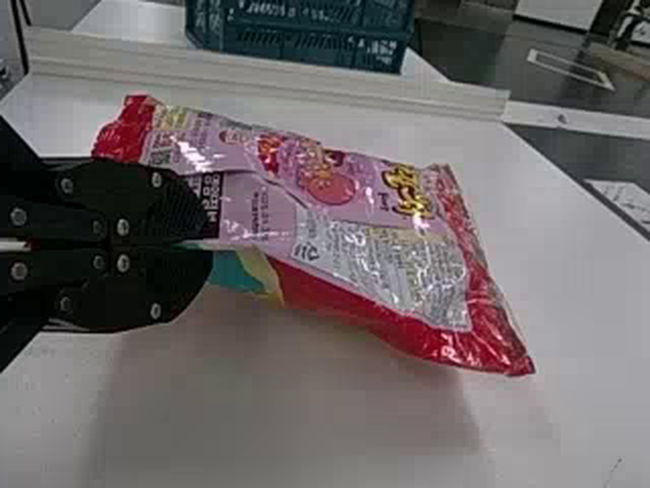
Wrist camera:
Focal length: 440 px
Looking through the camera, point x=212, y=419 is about 203 millimetres away.
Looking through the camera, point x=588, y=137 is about 3251 millimetres away.
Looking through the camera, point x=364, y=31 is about 634 millimetres away.
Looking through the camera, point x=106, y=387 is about 207 millimetres away.
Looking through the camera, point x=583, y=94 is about 4436 millimetres away.
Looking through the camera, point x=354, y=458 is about 198 millimetres away.
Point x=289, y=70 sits 542 millimetres from the camera.
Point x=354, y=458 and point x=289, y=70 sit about 467 millimetres from each other.
